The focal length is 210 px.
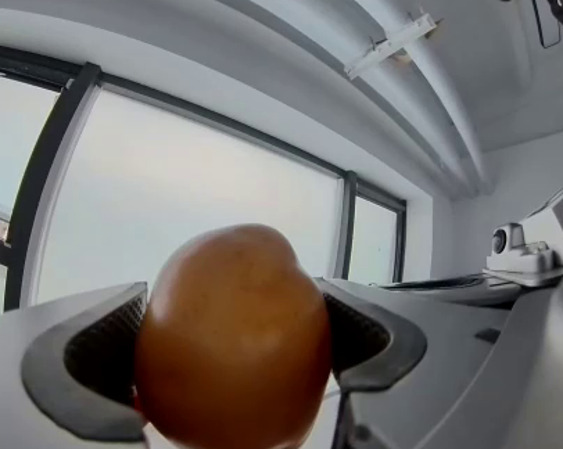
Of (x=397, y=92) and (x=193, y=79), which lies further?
(x=397, y=92)

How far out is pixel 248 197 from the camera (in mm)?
1072

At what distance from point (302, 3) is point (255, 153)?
743 millimetres

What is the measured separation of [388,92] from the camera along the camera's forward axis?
0.868 m

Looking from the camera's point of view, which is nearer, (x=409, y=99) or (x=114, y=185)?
(x=114, y=185)

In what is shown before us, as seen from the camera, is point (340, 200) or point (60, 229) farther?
point (340, 200)

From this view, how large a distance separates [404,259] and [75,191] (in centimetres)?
238.9

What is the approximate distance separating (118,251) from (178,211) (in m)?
0.311

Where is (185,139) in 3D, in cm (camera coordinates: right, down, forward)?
(-44.5, -39.4, 85.0)

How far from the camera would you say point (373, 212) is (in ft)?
5.579

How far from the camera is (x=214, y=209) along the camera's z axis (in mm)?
960

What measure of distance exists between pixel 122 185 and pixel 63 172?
260 mm

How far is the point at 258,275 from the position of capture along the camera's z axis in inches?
3.03

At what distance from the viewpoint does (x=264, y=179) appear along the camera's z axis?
1125mm

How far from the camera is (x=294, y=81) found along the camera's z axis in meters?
0.806

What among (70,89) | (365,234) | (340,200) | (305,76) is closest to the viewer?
(70,89)

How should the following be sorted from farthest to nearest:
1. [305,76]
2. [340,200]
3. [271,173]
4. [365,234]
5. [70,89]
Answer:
1. [365,234]
2. [340,200]
3. [271,173]
4. [305,76]
5. [70,89]

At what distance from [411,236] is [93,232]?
2.300m

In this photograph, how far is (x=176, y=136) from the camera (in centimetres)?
82.4

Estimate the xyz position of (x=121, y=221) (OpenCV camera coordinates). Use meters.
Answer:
(-0.649, 0.012, 0.708)

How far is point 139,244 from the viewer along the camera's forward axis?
2.496 ft

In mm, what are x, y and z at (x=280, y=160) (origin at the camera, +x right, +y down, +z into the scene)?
(4, -375, 1195)

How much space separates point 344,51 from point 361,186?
0.985 meters
